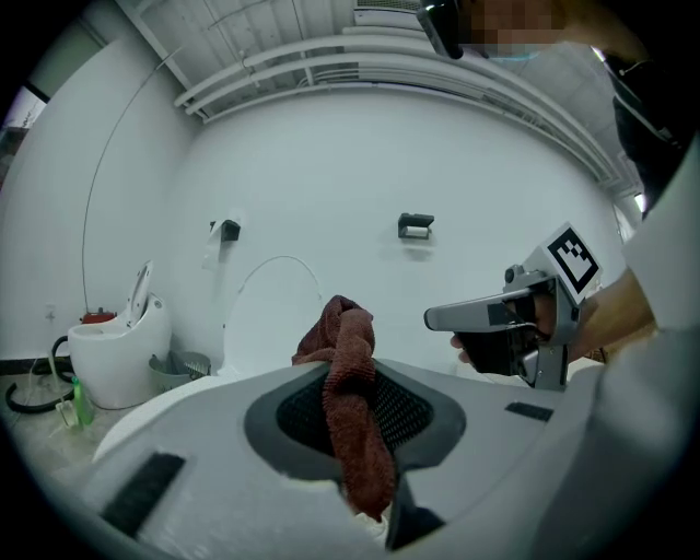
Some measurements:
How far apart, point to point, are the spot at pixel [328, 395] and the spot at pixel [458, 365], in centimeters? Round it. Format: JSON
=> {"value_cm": 81}
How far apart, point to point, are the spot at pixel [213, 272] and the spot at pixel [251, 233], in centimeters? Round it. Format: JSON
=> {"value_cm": 37}
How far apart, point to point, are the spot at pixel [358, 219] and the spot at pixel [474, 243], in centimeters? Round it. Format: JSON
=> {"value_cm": 69}
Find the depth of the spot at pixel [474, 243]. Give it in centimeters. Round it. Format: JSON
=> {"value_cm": 82}
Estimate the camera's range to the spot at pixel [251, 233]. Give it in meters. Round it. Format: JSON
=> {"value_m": 0.91}
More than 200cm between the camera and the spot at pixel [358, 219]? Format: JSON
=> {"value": false}
